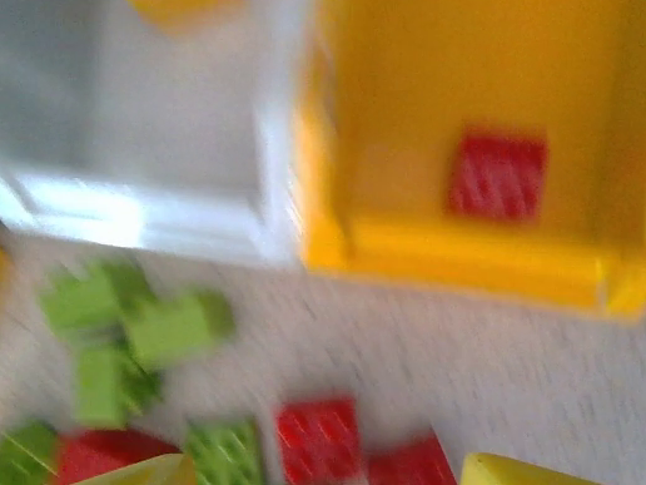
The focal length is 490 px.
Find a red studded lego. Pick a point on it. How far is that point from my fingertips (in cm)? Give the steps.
Where the fingertips would meet: at (327, 479), depth ≈ 9.3 cm
Red studded lego: at (500, 176), depth ≈ 18.0 cm
Forward = object depth - fingertip depth = 18.0 - 9.3 = 8.7 cm
Right of the fingertips ≈ 6.5 cm
Down from the fingertips ≈ -7.9 cm
Straight-line distance = sqrt(forward^2 + right^2 + down^2) = sqrt(8.7^2 + 6.5^2 + (-7.9)^2) = 13.4 cm
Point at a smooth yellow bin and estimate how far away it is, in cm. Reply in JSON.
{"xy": [609, 73], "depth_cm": 19.3}
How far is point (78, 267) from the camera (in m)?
0.223
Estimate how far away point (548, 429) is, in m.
0.202
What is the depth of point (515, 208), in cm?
18.0
